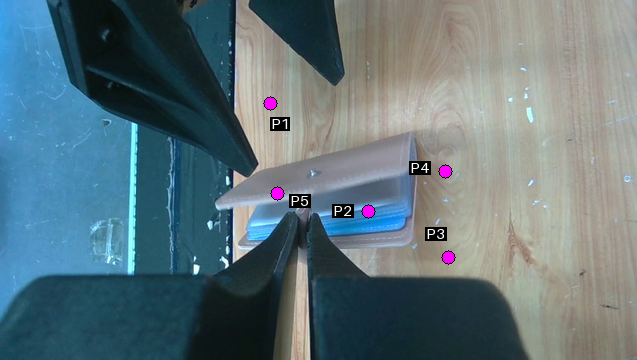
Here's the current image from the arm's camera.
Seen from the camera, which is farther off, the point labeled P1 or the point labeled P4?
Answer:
The point labeled P1.
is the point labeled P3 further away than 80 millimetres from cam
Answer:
Yes.
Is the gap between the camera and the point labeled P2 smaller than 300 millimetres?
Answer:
Yes.
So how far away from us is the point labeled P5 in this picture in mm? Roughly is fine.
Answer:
Approximately 169 millimetres.
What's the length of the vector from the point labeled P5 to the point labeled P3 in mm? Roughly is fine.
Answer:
Approximately 111 millimetres.
